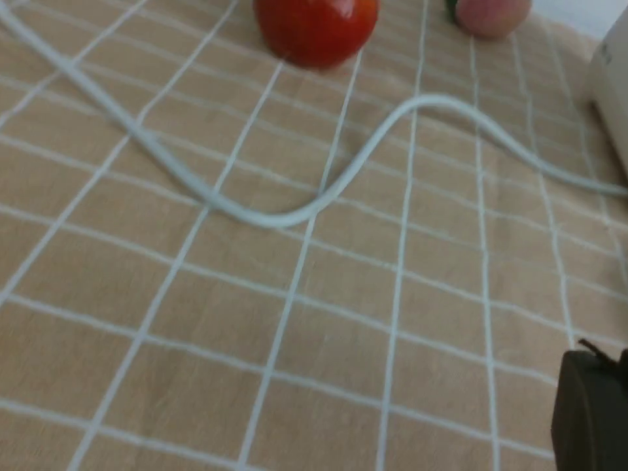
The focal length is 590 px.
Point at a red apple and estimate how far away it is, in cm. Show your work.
Location: (315, 30)
Opposite edges: (262, 34), (370, 34)
Size in the image = 370 - 262 = 108 px
Physical size ~ 6.8 cm
Depth = focal length * physical size / size in the image = 590 * 6.8 / 108 = 37.1 cm
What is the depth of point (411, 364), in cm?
25.4
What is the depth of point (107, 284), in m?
0.220
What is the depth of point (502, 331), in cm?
28.9
